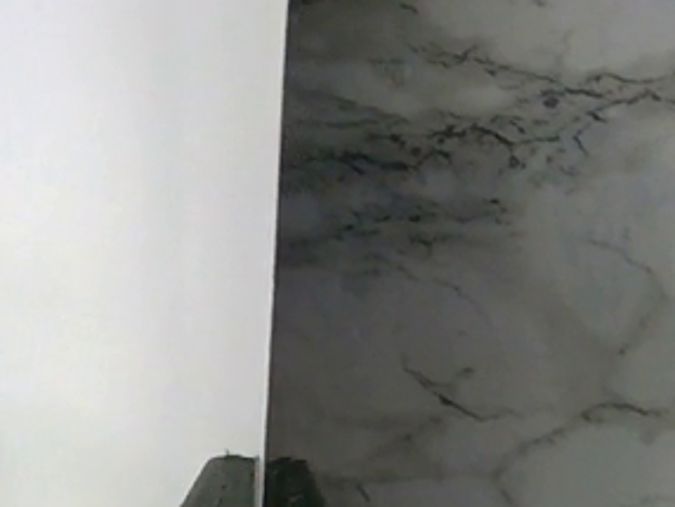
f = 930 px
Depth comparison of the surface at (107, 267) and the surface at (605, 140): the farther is the surface at (107, 267).
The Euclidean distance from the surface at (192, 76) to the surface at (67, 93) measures 1.9 inches.
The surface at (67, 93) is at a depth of 11.2 inches.
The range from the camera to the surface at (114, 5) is 10.7 inches.
